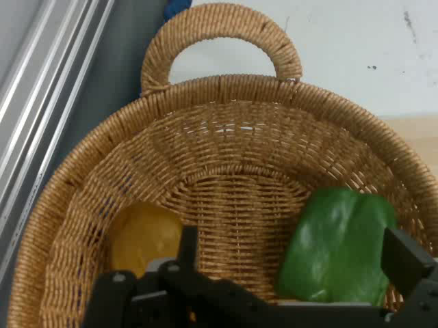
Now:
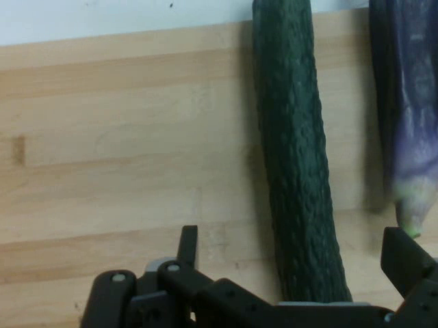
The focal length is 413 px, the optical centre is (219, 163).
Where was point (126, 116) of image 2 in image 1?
out of view
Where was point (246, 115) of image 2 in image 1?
out of view
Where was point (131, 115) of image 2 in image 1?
out of view
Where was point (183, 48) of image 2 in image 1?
out of view
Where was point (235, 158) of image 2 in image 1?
out of view
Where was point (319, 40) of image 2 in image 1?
out of view
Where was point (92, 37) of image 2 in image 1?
out of view
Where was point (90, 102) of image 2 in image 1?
out of view
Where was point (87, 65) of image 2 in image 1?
out of view
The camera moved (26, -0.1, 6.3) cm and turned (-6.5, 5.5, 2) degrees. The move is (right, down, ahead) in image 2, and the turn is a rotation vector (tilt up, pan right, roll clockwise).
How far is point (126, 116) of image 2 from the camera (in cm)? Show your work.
In image 1: out of view, so can't triangulate
Estimated depth ≈ 27.4 cm
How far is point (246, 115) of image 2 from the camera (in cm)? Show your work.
In image 1: out of view, so can't triangulate
Estimated depth ≈ 27.1 cm
